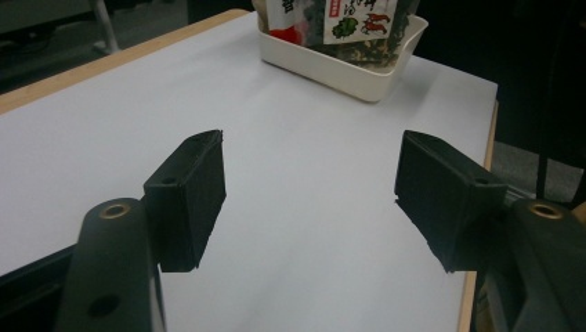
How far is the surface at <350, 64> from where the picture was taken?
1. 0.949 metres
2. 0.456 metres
2. 0.456 metres
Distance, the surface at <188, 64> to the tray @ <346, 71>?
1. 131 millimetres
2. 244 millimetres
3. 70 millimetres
2. 244 millimetres
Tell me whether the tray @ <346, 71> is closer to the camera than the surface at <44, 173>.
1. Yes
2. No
2. No
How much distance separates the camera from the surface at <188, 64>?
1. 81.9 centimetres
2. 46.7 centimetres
2. 46.7 centimetres
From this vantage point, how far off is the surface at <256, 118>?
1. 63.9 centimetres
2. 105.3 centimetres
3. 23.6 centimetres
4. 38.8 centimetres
4. 38.8 centimetres
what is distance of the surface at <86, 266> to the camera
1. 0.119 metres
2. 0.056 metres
2. 0.056 metres
